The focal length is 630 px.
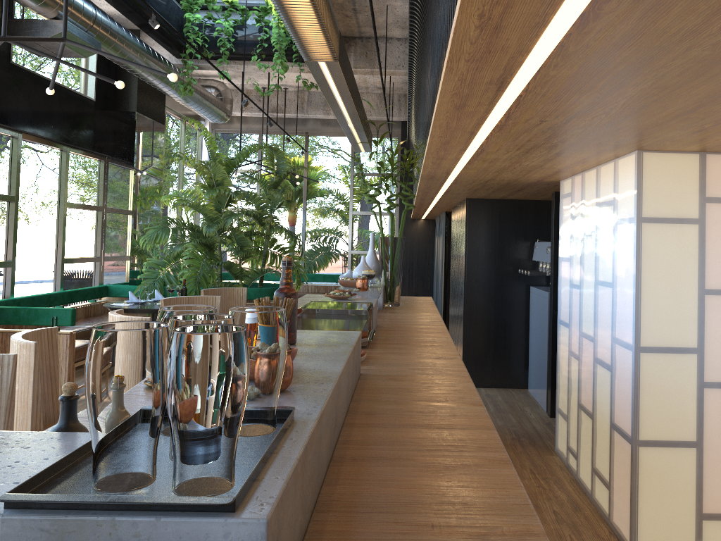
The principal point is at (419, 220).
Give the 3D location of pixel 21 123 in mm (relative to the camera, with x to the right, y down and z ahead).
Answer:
(-4250, -1032, 6662)

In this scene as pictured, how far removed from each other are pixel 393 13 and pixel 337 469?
7.36m

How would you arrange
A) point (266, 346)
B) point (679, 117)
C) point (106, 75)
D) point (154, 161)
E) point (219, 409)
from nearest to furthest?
point (219, 409), point (266, 346), point (679, 117), point (106, 75), point (154, 161)

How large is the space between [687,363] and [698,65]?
193cm

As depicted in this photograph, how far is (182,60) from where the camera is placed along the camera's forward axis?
8472 millimetres

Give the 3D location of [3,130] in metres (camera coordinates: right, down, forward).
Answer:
(-4.33, -0.93, 6.51)

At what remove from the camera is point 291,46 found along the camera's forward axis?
335 inches

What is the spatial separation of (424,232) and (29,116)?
7567mm

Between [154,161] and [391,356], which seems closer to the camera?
[391,356]

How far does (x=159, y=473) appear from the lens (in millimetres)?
862

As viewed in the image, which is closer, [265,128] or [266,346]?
[266,346]

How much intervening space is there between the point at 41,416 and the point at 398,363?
1.38 m

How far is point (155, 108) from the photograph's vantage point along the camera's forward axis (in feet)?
31.0

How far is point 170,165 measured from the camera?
1124 centimetres

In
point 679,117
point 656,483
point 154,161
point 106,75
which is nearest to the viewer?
point 679,117

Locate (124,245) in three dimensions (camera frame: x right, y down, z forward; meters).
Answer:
(-4.12, 0.35, 8.72)

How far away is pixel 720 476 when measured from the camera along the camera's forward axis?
312 cm

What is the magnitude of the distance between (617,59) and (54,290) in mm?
7895

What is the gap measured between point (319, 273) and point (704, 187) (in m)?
10.5

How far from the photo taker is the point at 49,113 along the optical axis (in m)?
7.18

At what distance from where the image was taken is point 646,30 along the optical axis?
143 centimetres

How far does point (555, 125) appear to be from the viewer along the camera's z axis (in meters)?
2.59

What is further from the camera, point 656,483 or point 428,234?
point 428,234
